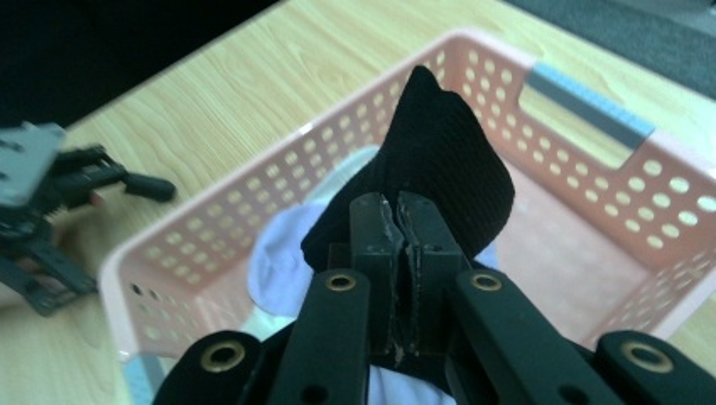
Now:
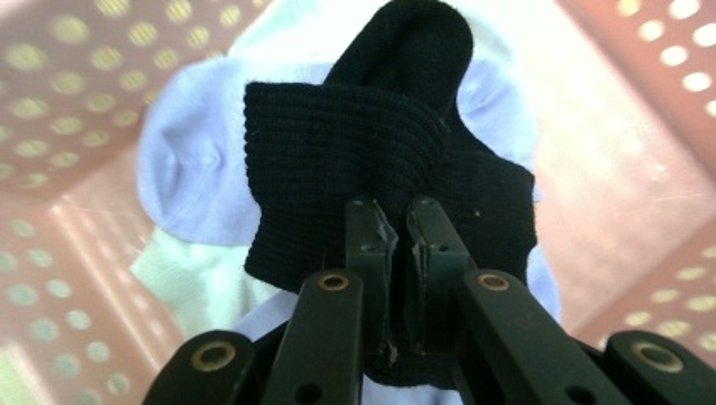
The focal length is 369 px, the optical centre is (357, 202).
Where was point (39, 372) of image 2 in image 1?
hidden
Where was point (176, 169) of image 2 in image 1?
[270, 269]
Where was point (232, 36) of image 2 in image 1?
[304, 195]
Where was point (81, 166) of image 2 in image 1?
[218, 271]
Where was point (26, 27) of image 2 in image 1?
[219, 198]
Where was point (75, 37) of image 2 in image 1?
[235, 200]
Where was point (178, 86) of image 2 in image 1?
[275, 221]
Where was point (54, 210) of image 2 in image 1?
[198, 299]
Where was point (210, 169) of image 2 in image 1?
[289, 270]
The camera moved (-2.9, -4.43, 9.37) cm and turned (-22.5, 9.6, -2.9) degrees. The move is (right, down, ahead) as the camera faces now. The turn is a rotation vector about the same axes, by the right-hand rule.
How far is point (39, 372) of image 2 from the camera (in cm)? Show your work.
Match in image 1: hidden, so can't triangulate
Depth: about 11.8 cm
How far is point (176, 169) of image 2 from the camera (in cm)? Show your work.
Match in image 1: (270, 269)
Lens distortion: small
Without the rotation = (270, 269) rotated by (22.5, -9.6, 2.9) degrees = (200, 115)
Disparity in y = 115 - 169 = -54 px
Pixels from centre = 115 - 202 = -87 px
Depth = (focal length * move down - pixels from centre * move ahead) / disparity = (369 * (-4.43) - (-87) * 9.37) / (-54) = (-1634.67 - (-815.19)) / (-54) = -819.48 / (-54) = 15.2 cm
